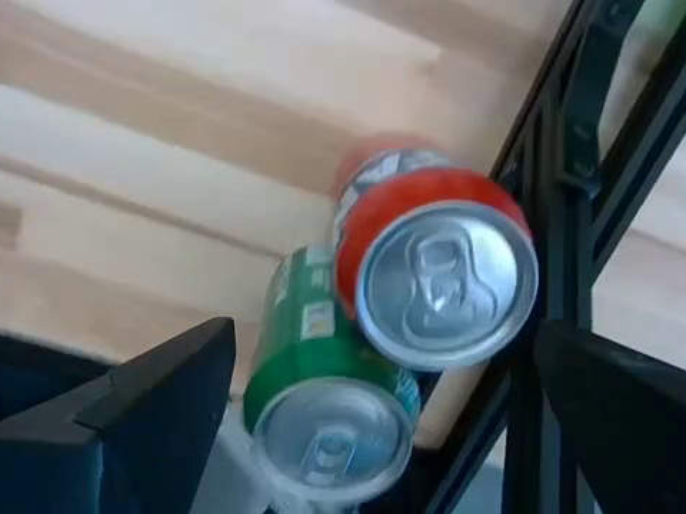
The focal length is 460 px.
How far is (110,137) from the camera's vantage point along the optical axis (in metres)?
0.233

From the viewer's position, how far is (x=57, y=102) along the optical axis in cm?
22.5

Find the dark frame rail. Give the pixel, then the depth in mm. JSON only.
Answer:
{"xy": [549, 257], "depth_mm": 178}

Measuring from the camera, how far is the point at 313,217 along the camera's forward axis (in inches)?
10.02

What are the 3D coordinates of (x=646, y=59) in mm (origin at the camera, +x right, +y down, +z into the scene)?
(151, -98, 229)

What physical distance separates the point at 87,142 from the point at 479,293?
0.675ft

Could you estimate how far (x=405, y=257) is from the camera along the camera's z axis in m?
0.136

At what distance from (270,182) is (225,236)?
40 mm

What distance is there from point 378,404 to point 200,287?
0.485 feet

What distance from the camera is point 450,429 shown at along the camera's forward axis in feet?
1.037

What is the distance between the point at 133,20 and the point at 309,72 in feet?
0.275

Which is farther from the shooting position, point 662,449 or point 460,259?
point 460,259

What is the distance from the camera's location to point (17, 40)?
0.213m

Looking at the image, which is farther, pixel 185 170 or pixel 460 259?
pixel 185 170

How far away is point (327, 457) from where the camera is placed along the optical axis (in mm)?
164

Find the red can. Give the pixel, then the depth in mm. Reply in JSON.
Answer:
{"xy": [445, 279], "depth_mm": 139}

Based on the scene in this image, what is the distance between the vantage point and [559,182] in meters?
0.187

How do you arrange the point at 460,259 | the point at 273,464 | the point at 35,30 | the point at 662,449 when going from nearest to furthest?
the point at 662,449 → the point at 460,259 → the point at 273,464 → the point at 35,30

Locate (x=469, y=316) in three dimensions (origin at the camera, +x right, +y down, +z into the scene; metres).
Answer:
(0.039, 0.018, 0.144)
